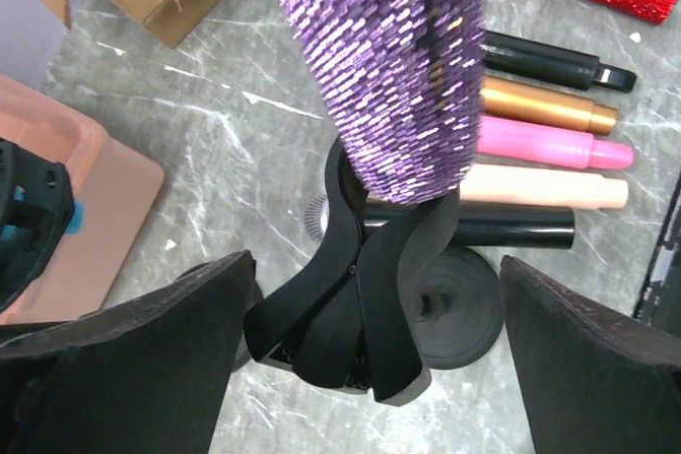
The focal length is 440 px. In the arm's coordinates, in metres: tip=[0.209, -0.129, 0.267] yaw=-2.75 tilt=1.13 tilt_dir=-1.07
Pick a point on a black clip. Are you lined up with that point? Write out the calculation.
Black clip: at (327, 327)
Going straight down, the gripper lands at: (375, 264)
Gap right in the picture ≈ -0.007 m
Gap up in the picture ≈ -0.020 m
Picture right, in the arm's axes = (cos(yaw), sin(yaw)) = (cos(-2.75), sin(-2.75)) = (-0.924, -0.382)
Picture up, in the arm's axes = (-sin(yaw), cos(yaw)) = (0.382, -0.924)
Move = gap right · picture right + gap up · picture up = -0.007 · (-0.924, -0.382) + (-0.020) · (0.382, -0.924) = (-0.001, 0.021) m
New position = tip + move = (0.209, -0.129) + (-0.001, 0.021) = (0.208, -0.108) m
Distance to move = √((-0.001)² + 0.021²) = 0.021 m
Lined up (within 0.02 m)? 0.021 ≥ 0.02, so no
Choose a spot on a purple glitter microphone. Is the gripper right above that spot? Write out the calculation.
Purple glitter microphone: at (384, 19)
Going straight down, the gripper lands at: (375, 264)
Gap right in the picture ≈ 0.022 m
Gap up in the picture ≈ 0.033 m
Picture right, in the arm's axes = (cos(yaw), sin(yaw)) = (cos(-2.75), sin(-2.75)) = (-0.924, -0.382)
Picture up, in the arm's axes = (-sin(yaw), cos(yaw)) = (0.382, -0.924)
Move = gap right · picture right + gap up · picture up = 0.022 · (-0.924, -0.382) + 0.033 · (0.382, -0.924) = (-0.008, -0.039) m
New position = tip + move = (0.209, -0.129) + (-0.008, -0.039) = (0.201, -0.168) m
Distance to move = √((-0.008)² + (-0.039)²) = 0.040 m
Lined up (within 0.02 m)? 0.040 ≥ 0.02, so no
